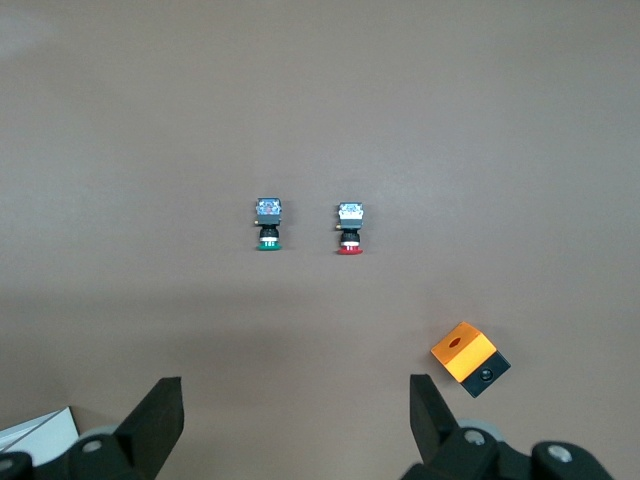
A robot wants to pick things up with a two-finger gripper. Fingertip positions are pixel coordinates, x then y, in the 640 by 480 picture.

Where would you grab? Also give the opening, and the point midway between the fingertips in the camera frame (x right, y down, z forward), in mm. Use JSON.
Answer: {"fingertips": [[447, 379], [493, 339]], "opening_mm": 90, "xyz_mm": [220, 175, 571]}

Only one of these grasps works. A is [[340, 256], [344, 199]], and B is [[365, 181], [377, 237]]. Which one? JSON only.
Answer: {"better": "A", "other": "misses"}

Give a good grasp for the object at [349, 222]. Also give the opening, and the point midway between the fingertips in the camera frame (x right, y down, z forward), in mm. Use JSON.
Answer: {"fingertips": [[333, 227], [367, 227]], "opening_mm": 54, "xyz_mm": [44, -21, 605]}

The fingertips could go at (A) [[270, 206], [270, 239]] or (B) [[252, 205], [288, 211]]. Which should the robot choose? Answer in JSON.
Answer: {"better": "B", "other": "too_narrow"}

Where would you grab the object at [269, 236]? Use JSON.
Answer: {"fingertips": [[253, 224], [287, 223]]}

